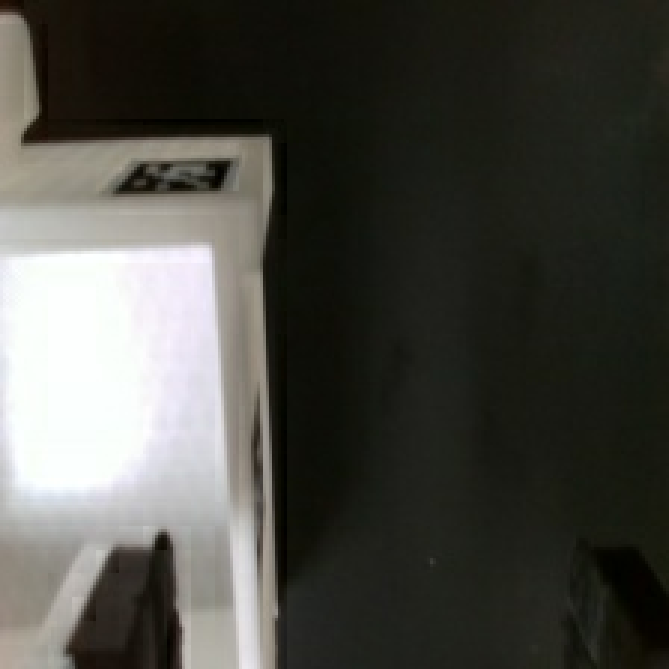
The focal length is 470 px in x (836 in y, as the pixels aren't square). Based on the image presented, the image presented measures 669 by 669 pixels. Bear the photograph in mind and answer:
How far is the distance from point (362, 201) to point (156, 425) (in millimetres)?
71

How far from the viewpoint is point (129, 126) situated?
12.4cm

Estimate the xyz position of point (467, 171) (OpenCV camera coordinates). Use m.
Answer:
(0.036, -0.025, 0.134)

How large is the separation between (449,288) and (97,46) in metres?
0.102

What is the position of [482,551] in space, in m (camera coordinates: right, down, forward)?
(0.048, 0.042, 0.159)

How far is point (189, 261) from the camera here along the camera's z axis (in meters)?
0.130

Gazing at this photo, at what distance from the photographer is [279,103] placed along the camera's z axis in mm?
127

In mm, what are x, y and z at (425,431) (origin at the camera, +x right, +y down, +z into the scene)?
(27, 18, 148)

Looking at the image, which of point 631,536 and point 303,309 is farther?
point 631,536

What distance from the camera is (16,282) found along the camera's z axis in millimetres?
128

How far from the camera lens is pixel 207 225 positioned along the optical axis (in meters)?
0.089

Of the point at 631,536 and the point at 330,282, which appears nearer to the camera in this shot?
the point at 330,282

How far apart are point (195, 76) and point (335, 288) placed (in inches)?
1.95

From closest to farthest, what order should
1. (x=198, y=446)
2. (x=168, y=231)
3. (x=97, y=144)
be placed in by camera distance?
(x=168, y=231) → (x=97, y=144) → (x=198, y=446)

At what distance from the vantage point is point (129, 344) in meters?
0.134

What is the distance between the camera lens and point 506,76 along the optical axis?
0.130m

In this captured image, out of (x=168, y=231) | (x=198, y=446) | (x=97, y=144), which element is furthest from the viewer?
(x=198, y=446)

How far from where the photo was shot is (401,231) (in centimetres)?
13.6

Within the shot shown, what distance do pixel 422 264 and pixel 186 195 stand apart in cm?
7.1

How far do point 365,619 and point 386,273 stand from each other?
0.225 feet

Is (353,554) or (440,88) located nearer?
(440,88)

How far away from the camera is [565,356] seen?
0.483 ft

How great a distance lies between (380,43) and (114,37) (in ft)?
0.224
